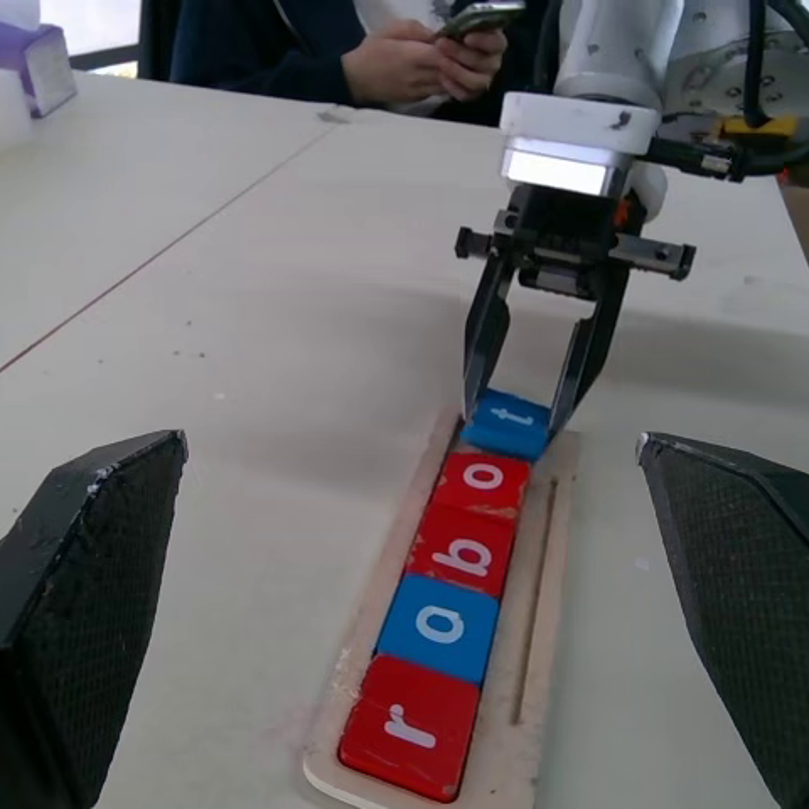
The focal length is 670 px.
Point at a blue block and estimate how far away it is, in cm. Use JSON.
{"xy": [440, 624], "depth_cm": 20.1}
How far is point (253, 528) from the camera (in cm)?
23.6
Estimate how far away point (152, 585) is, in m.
0.088
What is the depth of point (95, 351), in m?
0.315
